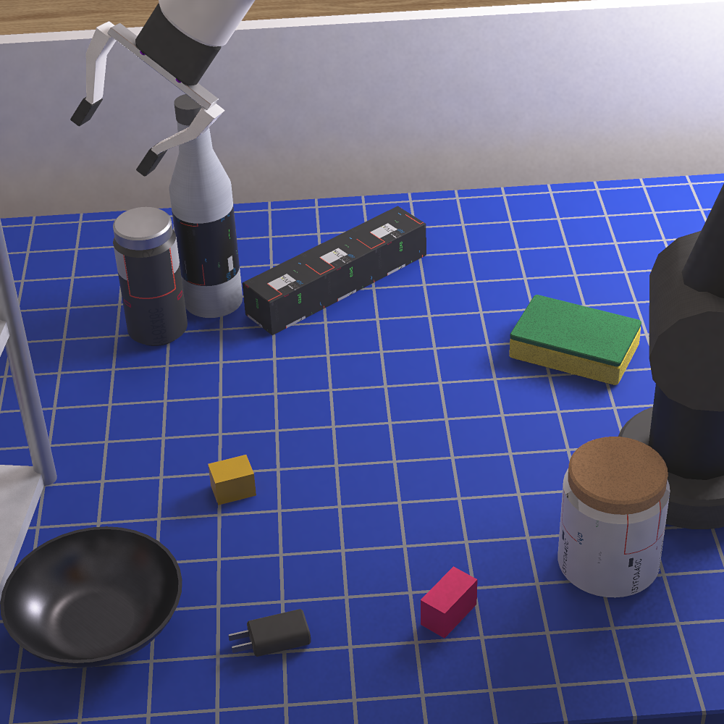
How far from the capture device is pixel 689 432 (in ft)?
4.095

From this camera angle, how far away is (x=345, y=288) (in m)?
1.541

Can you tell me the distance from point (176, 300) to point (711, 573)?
0.569 metres

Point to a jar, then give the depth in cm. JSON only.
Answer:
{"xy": [613, 516], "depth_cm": 116.7}

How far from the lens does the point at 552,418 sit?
4.582ft

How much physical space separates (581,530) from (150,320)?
1.645 ft

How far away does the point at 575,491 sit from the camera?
117.9 centimetres

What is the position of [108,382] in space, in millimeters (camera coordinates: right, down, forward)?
(-243, 20, 1456)

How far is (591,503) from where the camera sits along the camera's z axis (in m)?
1.168

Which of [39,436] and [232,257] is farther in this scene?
[232,257]

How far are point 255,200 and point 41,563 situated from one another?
25.60 inches

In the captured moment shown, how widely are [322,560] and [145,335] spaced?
0.338 m

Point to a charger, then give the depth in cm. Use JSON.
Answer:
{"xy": [274, 633], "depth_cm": 118.7}

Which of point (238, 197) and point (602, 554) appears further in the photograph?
point (238, 197)

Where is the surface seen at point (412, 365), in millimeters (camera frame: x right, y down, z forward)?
(49, 3, 1462)

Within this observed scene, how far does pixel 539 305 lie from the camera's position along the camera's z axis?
1480 mm

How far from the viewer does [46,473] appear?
1340 millimetres

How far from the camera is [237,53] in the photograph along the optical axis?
164.5 centimetres

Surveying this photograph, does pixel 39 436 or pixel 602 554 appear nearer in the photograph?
pixel 602 554
